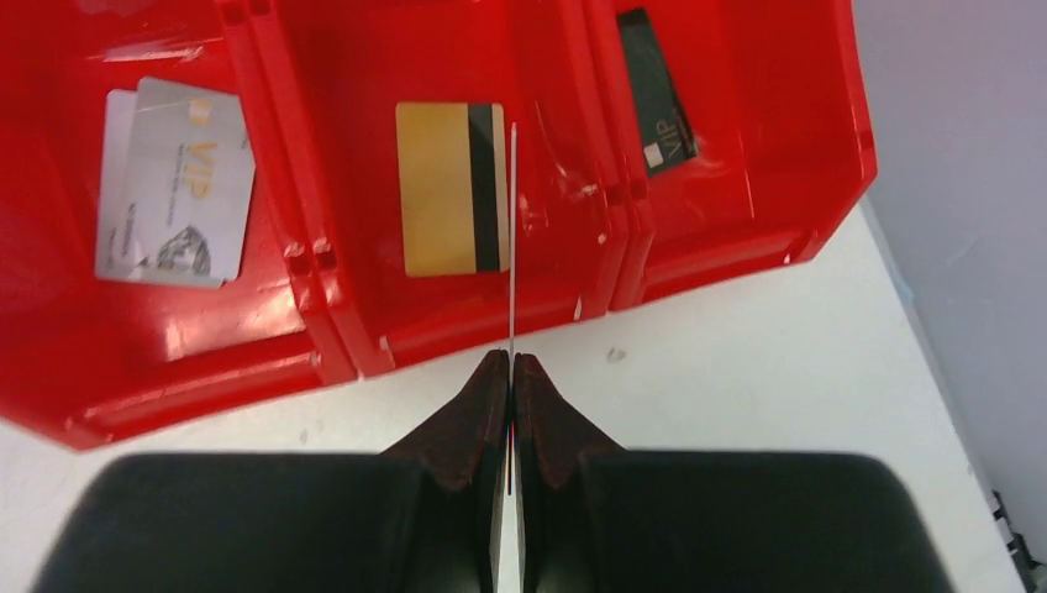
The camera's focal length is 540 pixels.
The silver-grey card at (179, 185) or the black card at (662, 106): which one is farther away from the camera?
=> black card
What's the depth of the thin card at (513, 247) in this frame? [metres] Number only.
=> 0.273
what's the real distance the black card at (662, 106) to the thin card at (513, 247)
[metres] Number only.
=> 0.113
